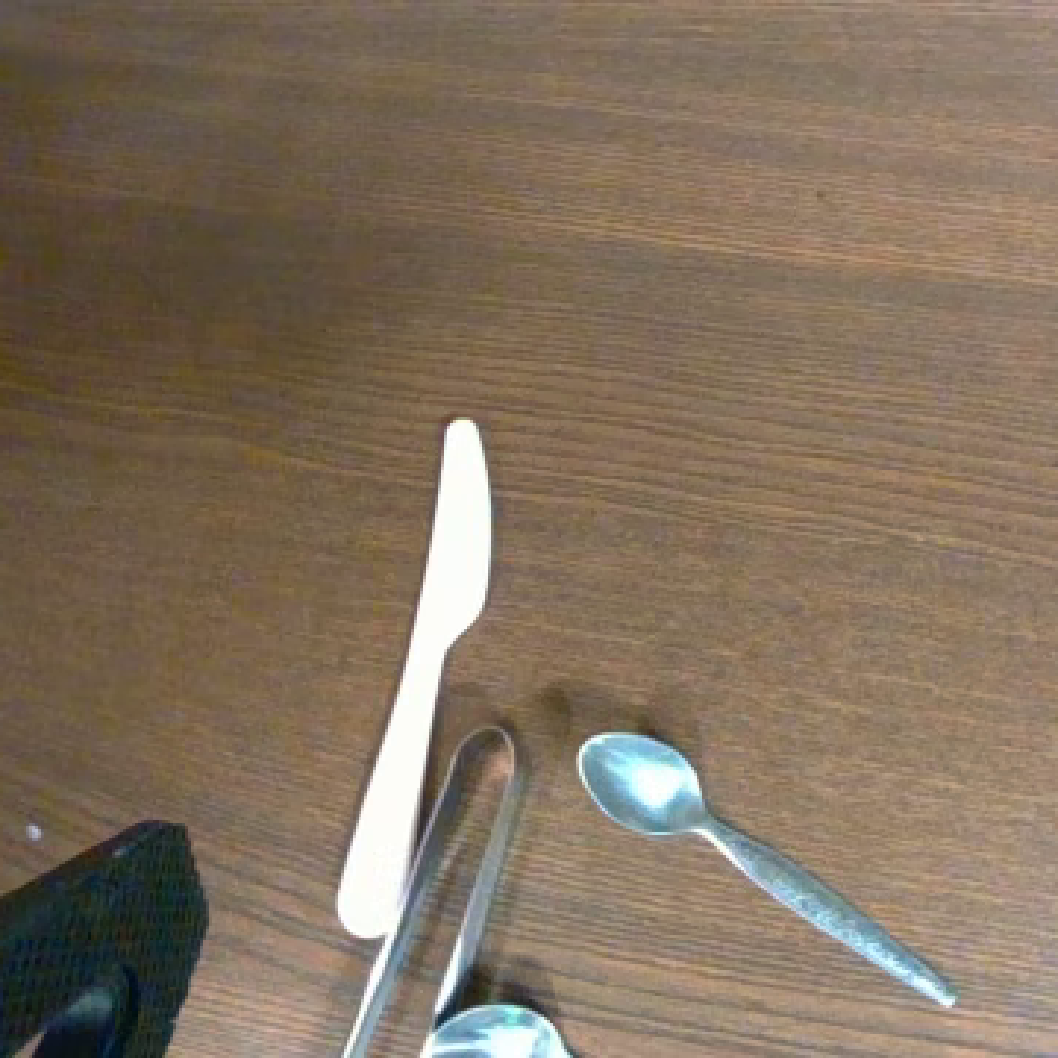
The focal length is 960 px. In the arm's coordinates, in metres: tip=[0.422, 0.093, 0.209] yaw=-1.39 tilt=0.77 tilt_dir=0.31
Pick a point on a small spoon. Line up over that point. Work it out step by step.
Small spoon: pixel (633, 768)
Going straight down, the gripper lands at: (741, 841)
Offset right in the image ≈ -0.034 m
Offset up in the image ≈ 0.022 m
Image right, in the arm's axes = (cos(yaw), sin(yaw)) = (cos(-1.39), sin(-1.39)) = (0.180, -0.984)
Image up, in the arm's axes = (-sin(yaw), cos(yaw)) = (0.984, 0.180)
Move = offset right × image right + offset up × image up = -0.034 × (0.180, -0.984) + 0.022 × (0.984, 0.180) = (0.016, 0.037) m
Goal = tip + move = (0.422, 0.093) + (0.016, 0.037) = (0.438, 0.130) m
Distance to move = √(0.016² + 0.037²) = 0.040 m
Already lined up (within 0.02 m)? 0.040 ≥ 0.02, so no
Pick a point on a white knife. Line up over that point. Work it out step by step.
White knife: pixel (451, 606)
Going straight down, the gripper lands at: (741, 841)
Offset right in the image ≈ -0.100 m
Offset up in the image ≈ 0.078 m
Image right, in the arm's axes = (cos(yaw), sin(yaw)) = (cos(-1.39), sin(-1.39)) = (0.180, -0.984)
Image up, in the arm's axes = (-sin(yaw), cos(yaw)) = (0.984, 0.180)
Move = offset right × image right + offset up × image up = -0.100 × (0.180, -0.984) + 0.078 × (0.984, 0.180) = (0.059, 0.112) m
Goal = tip + move = (0.422, 0.093) + (0.059, 0.112) = (0.481, 0.205) m
Distance to move = √(0.059² + 0.112²) = 0.127 m
Already lined up (within 0.02 m)? 0.127 ≥ 0.02, so no
